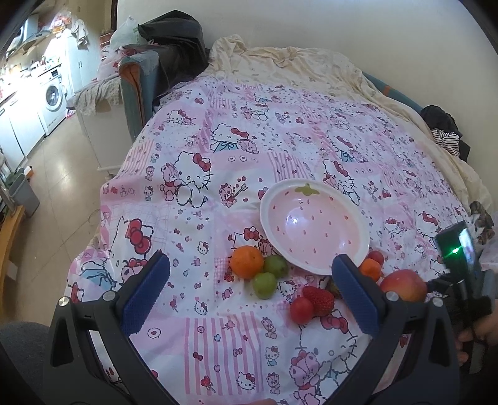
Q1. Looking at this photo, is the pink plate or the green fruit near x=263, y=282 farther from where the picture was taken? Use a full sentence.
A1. Of the pink plate and the green fruit near x=263, y=282, the more distant from the viewpoint is the pink plate.

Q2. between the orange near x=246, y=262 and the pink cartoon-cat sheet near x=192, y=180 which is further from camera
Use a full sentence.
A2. Of the two, the orange near x=246, y=262 and the pink cartoon-cat sheet, the farther is the pink cartoon-cat sheet.

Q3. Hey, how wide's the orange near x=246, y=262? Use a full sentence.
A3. The span of the orange near x=246, y=262 from edge to edge is 4.2 centimeters.

